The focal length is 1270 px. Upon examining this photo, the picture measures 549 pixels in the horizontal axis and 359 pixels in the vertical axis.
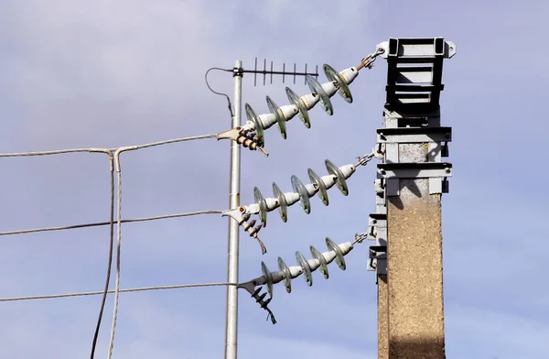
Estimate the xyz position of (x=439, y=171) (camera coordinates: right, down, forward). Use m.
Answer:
(1.81, -0.09, 13.88)

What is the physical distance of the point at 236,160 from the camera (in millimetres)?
18844

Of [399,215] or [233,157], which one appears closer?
[399,215]

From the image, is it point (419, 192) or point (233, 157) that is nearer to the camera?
point (419, 192)

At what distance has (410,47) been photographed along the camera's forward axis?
44.9 ft

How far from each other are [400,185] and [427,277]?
1.09 meters

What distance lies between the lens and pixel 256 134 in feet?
53.7

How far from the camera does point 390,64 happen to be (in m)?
13.8

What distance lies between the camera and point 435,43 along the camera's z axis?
1356 centimetres

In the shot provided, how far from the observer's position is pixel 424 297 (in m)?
13.5

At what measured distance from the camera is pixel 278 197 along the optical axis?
16.6 meters

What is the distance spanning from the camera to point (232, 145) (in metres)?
19.0

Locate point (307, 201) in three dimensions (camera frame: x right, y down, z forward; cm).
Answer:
(43, 29, 1634)

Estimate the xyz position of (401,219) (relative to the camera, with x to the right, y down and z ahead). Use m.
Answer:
(1.38, 0.43, 13.84)

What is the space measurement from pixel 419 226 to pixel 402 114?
4.36 feet

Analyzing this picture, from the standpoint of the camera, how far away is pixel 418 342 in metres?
13.4

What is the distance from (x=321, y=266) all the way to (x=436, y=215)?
4188 millimetres

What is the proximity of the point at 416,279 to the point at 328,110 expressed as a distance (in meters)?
2.61

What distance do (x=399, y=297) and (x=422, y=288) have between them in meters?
0.26

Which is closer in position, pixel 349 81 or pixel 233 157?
pixel 349 81

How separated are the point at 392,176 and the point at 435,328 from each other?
68.5 inches
